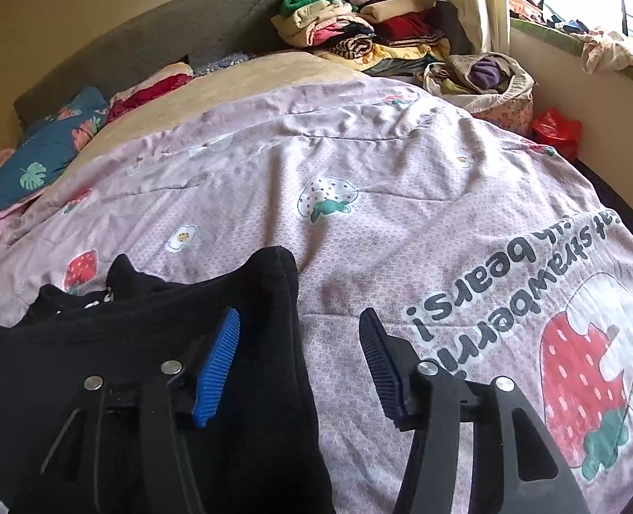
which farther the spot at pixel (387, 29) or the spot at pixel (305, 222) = the spot at pixel (387, 29)
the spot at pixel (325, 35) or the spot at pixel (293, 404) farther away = the spot at pixel (325, 35)
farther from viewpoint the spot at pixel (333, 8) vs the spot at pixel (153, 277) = the spot at pixel (333, 8)
